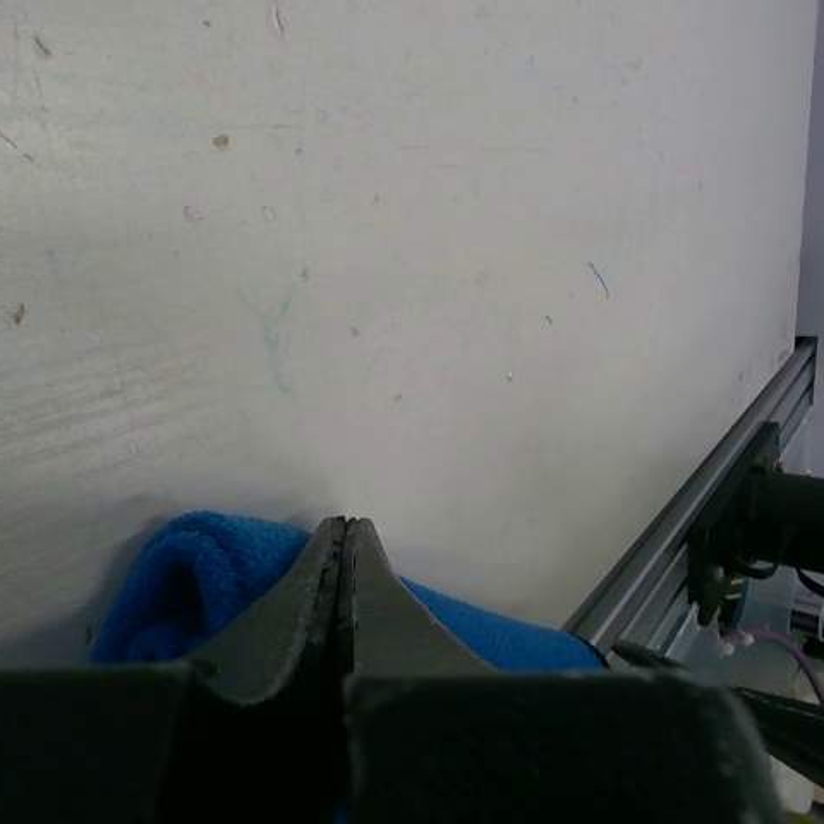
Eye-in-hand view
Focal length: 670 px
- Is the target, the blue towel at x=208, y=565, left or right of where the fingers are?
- Left
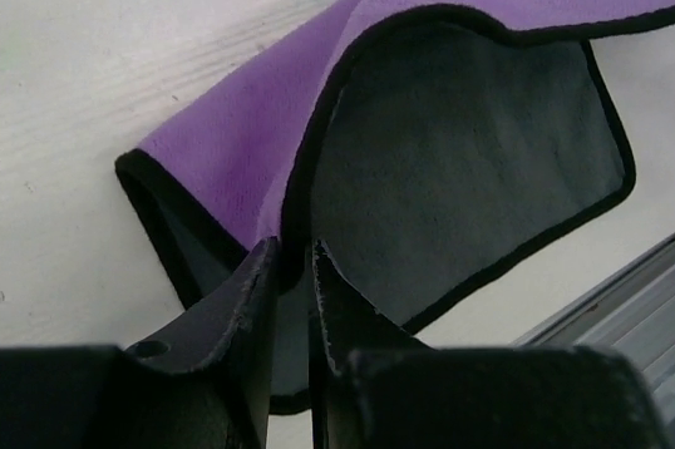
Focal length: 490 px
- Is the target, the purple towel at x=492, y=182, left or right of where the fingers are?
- Right
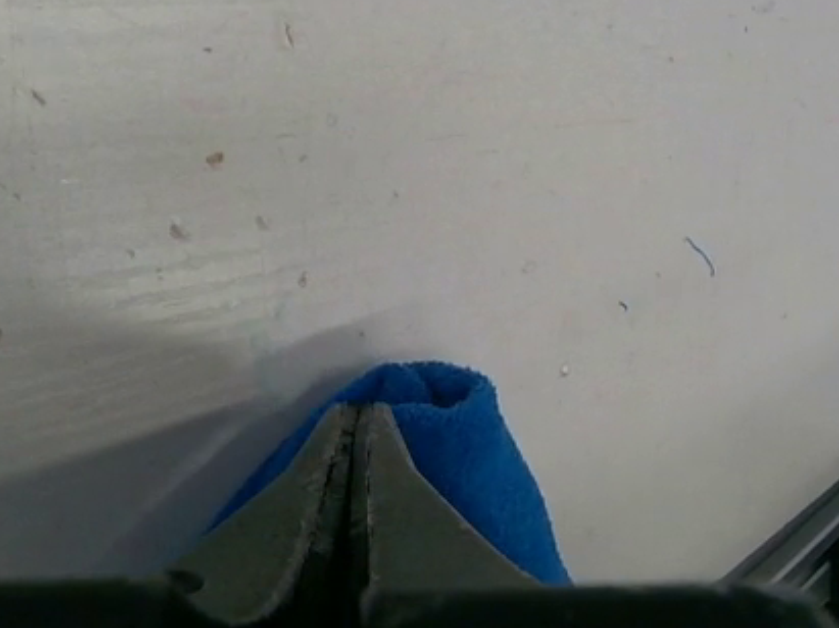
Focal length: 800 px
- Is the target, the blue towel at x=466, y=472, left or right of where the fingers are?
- Right
